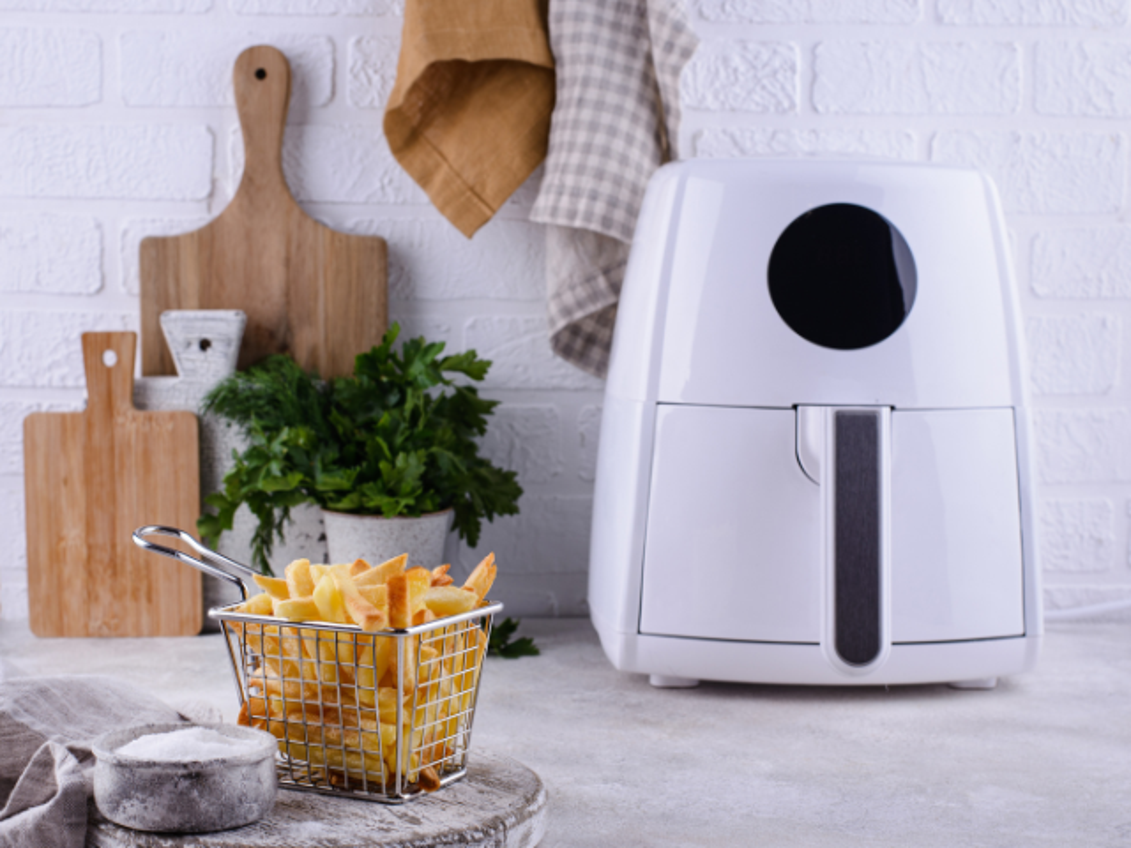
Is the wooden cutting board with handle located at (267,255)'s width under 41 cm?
Yes
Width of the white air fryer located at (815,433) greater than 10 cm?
Yes
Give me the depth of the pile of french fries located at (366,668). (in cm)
Looks like 69.6 cm.
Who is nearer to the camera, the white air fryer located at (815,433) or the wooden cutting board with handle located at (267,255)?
The white air fryer.
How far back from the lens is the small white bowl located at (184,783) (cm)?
Estimated at 64.3 cm.
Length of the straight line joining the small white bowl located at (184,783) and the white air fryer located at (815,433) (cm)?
Roughly 43.3 cm in a straight line.
